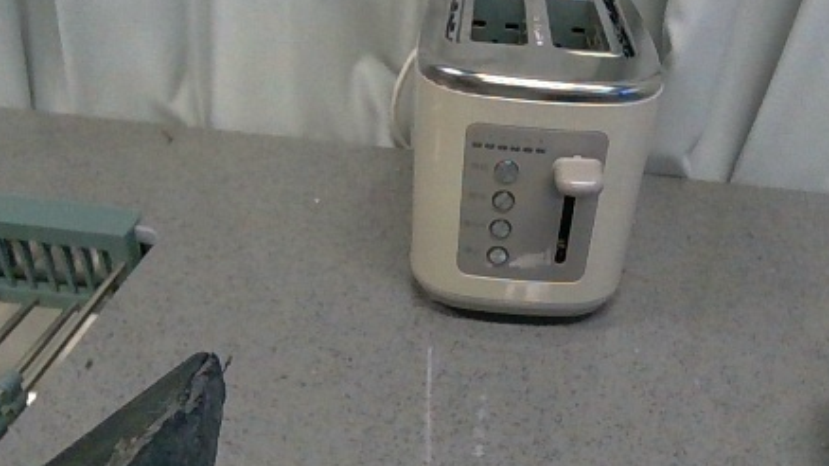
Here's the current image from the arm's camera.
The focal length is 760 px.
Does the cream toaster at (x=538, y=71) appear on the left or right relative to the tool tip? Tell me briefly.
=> Right!
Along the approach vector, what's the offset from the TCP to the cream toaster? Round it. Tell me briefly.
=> 35cm from the fingertips.
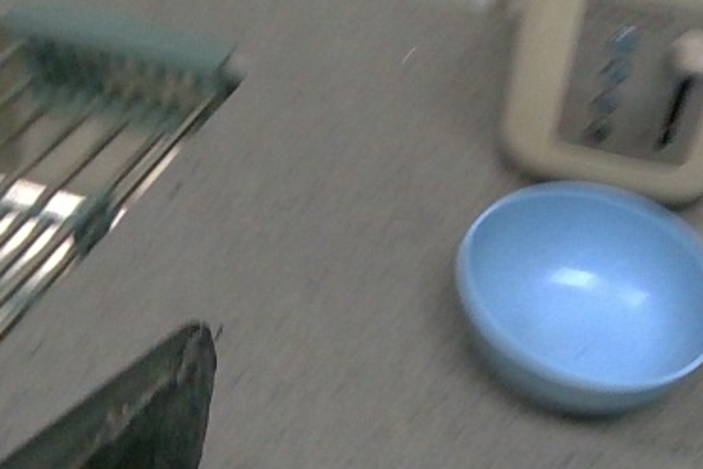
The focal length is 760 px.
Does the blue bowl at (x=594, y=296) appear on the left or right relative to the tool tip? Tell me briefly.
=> Right!
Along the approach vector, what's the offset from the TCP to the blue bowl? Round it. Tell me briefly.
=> 28cm from the fingertips.
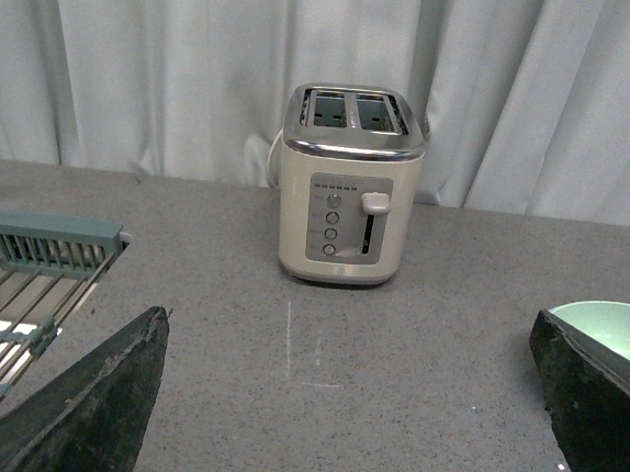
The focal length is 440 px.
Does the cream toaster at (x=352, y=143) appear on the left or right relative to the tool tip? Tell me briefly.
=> Right!
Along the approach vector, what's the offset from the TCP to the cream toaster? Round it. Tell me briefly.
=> 35cm from the fingertips.
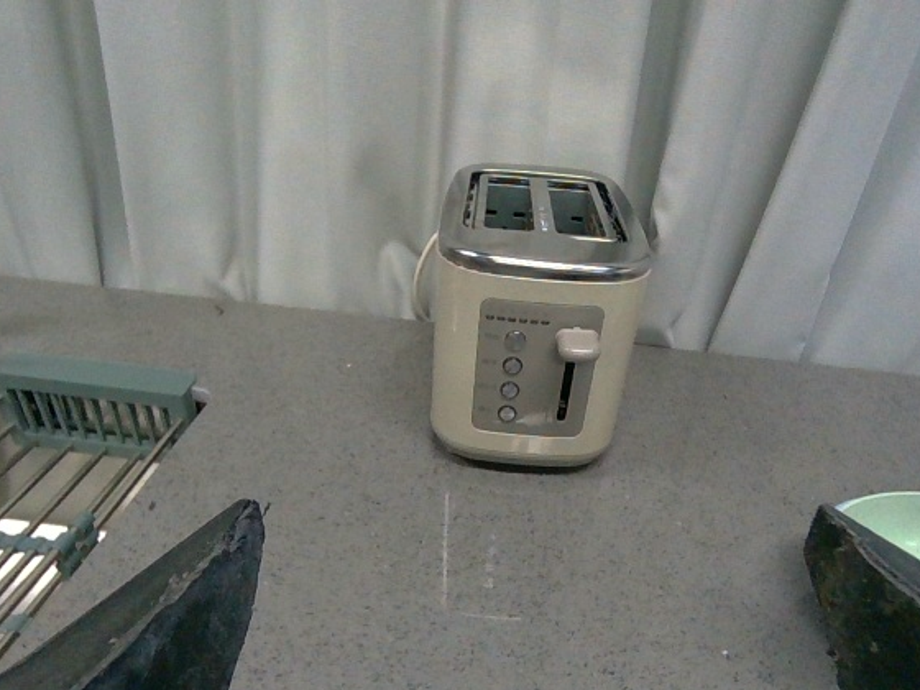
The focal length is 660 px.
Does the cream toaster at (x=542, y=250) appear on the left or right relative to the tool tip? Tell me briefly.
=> Right!
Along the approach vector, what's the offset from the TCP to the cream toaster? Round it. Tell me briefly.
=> 35cm from the fingertips.
